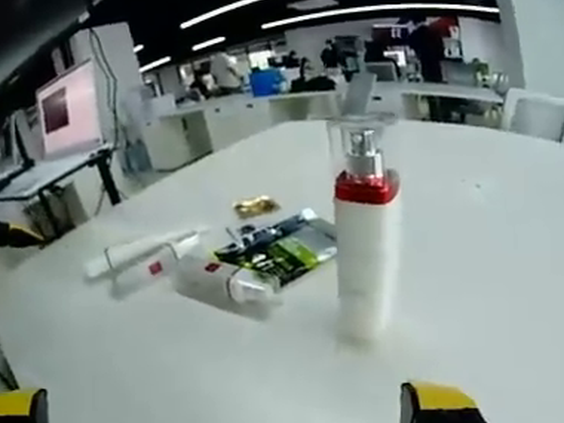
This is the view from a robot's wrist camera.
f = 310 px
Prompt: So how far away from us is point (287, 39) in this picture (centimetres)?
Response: I'd say 529.8 centimetres.

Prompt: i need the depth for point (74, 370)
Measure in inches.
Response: It's roughly 8.9 inches from the lens.

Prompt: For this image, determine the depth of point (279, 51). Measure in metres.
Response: Close to 5.362 metres.

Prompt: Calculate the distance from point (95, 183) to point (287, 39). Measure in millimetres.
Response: Just about 4805 millimetres.

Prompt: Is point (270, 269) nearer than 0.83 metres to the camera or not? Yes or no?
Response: yes

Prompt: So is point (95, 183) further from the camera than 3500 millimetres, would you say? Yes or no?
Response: no

